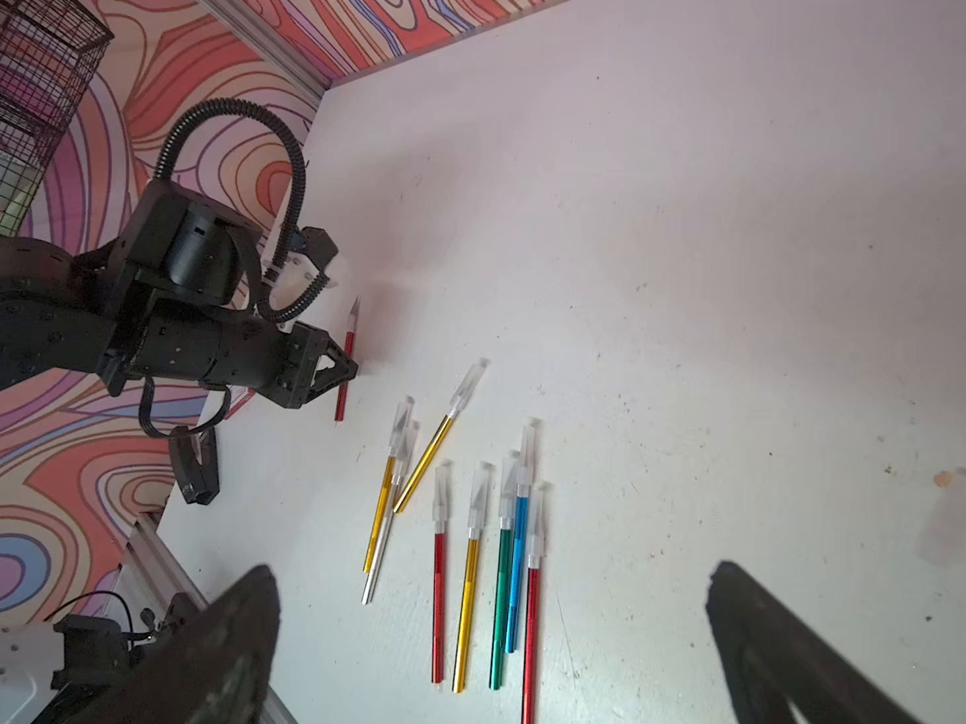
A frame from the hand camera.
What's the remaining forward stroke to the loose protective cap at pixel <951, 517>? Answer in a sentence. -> Measured along the approach axis, the fingertips are short of the loose protective cap at pixel <951, 517> by 9.0 centimeters.
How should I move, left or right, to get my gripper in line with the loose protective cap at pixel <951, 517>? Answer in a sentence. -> Relative to my fingers, the loose protective cap at pixel <951, 517> is on my right.
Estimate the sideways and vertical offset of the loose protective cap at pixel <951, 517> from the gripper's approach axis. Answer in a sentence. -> The gripper should go 21.3 centimeters to the right and 7.7 centimeters down.
